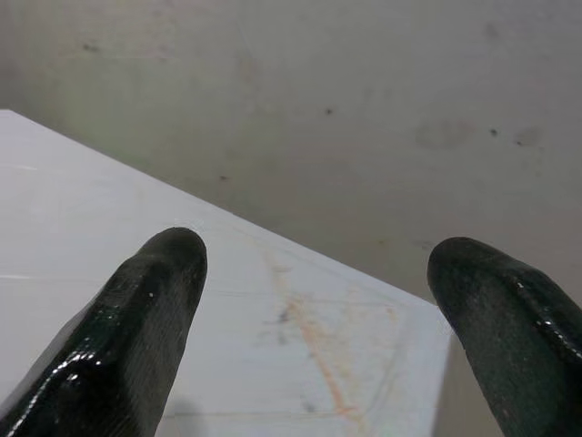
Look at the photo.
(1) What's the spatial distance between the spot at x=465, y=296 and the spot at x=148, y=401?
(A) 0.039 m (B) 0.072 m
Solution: B
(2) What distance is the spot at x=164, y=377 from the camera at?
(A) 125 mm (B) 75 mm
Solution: B
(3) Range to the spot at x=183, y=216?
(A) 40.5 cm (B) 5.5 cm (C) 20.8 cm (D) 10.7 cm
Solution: A
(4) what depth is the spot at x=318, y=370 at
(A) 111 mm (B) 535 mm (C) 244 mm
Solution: C
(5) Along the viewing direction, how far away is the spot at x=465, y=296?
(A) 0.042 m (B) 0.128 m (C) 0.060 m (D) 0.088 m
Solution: D
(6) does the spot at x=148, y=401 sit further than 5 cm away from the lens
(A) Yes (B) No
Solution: A
